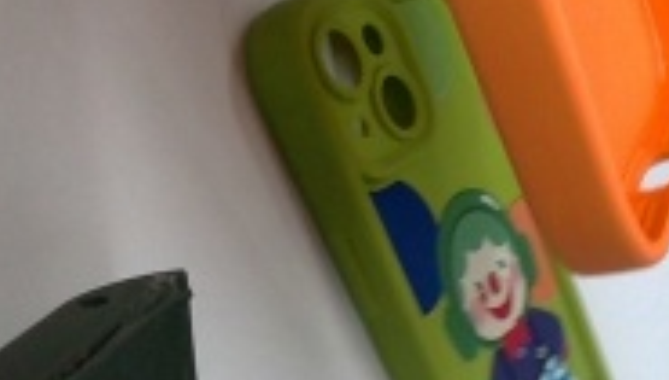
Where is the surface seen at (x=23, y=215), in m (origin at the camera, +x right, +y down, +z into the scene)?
(-0.043, 0.004, 0.122)

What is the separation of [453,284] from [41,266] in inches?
3.55

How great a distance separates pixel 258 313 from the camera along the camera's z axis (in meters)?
0.149

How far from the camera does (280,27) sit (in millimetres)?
158

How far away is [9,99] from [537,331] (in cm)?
13.6

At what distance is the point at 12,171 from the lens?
12.2 cm

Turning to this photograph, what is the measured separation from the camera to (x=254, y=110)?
160 millimetres

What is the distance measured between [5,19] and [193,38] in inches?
1.33

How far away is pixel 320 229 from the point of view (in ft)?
0.540

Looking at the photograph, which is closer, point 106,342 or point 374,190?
point 106,342

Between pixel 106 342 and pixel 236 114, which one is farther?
pixel 236 114

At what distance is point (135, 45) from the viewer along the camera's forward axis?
14.3 centimetres

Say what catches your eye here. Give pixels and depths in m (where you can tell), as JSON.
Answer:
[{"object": "orange case", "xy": [558, 5]}, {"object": "green case", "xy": [450, 276], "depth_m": 0.178}]

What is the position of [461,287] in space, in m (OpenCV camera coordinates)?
(0.030, 0.023, 0.180)

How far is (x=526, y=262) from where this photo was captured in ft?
0.677

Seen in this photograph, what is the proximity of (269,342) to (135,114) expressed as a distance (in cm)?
4.6

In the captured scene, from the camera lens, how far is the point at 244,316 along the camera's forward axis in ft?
0.477
